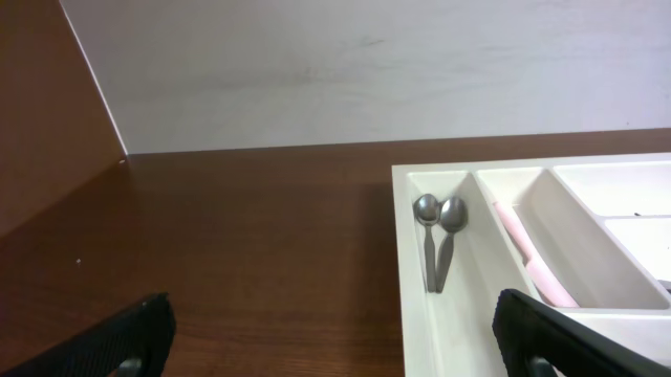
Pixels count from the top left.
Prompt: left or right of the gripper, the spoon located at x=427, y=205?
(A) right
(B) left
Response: A

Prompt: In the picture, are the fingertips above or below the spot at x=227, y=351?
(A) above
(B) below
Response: A

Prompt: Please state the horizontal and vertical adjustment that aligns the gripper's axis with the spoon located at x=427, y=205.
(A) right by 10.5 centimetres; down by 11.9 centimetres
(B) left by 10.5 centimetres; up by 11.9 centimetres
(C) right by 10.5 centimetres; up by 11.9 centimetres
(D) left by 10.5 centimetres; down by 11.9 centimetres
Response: A

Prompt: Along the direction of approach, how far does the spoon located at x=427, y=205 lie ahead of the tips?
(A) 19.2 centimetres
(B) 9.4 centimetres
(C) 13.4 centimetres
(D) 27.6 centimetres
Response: D

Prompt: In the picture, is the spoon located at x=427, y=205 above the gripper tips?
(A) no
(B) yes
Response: B

